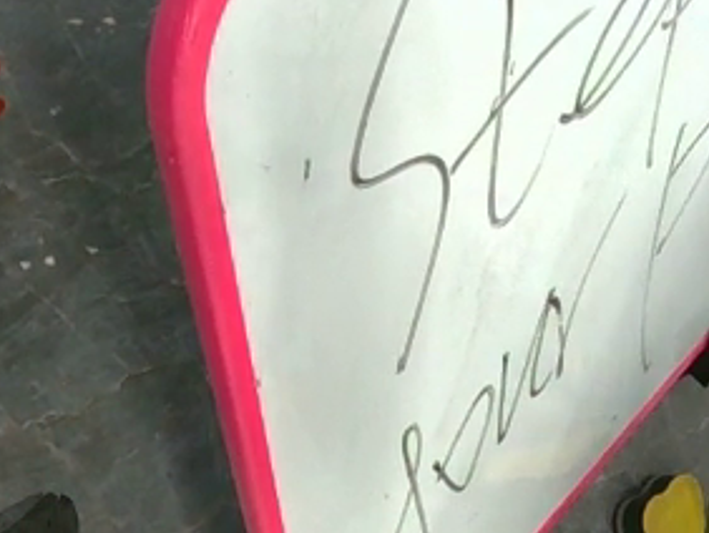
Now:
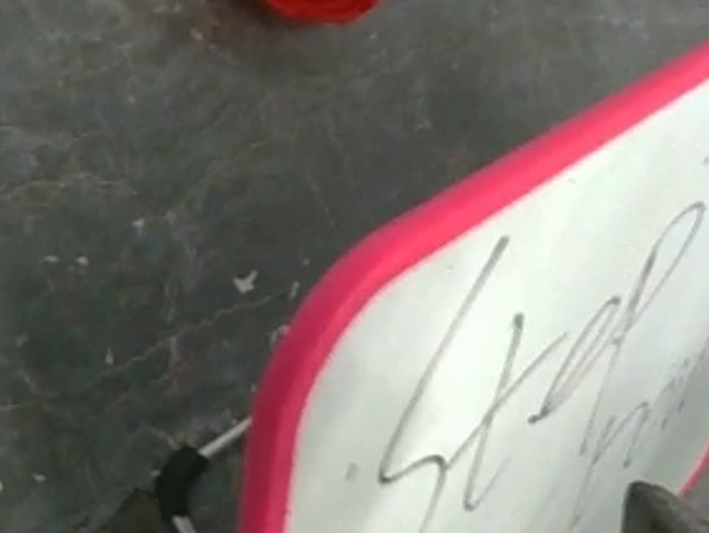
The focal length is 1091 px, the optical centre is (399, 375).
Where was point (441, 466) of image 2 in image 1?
[441, 168]
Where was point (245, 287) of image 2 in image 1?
hidden
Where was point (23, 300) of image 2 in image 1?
[51, 68]
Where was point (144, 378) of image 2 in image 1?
hidden
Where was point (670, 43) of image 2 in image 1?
out of view
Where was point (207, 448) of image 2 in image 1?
hidden
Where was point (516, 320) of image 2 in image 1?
out of view
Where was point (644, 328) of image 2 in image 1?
[707, 10]
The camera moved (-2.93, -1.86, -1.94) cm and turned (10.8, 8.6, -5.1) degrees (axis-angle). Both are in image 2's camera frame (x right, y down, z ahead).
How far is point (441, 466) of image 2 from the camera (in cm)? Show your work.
Match in image 1: (441, 168)
Lens distortion: small
With the camera's turn undone = (441, 168) rotated by (-10.8, -8.6, 5.1) degrees = (286, 373)
Shift in x = 286 - 441 = -155 px
Pixels from centre = 286 - 399 = -113 px
Depth = (focal length × move right - pixels from centre × move ahead) / shift = (1091 × (-2.93) - (-113) × (-1.94)) / (-155) = (-3196.63 - 219.22) / (-155) = -3415.85 / (-155) = 22.0 cm
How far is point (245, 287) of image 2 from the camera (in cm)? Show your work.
Match in image 1: hidden, so can't triangulate
Depth by eye ≈ 39.6 cm
